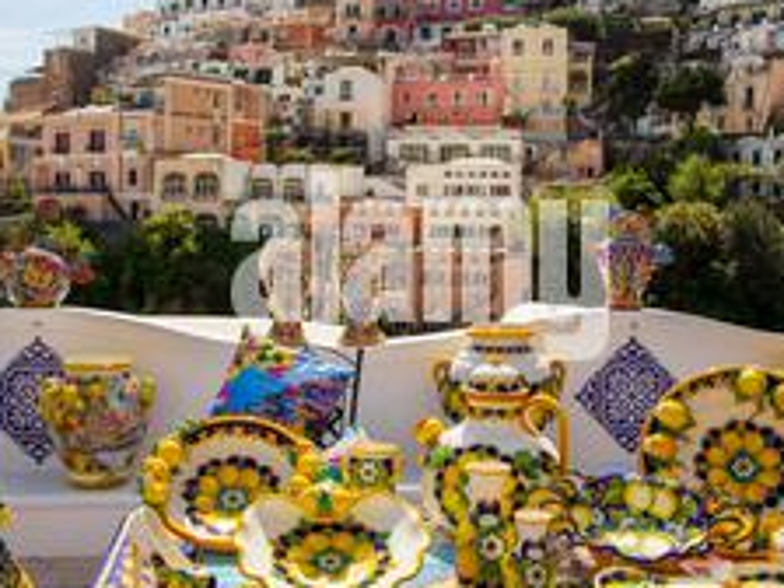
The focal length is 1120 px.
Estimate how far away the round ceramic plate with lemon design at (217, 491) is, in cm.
231.2
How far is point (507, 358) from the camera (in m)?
3.235
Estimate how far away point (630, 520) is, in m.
2.150
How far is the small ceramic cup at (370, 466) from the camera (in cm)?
214.6
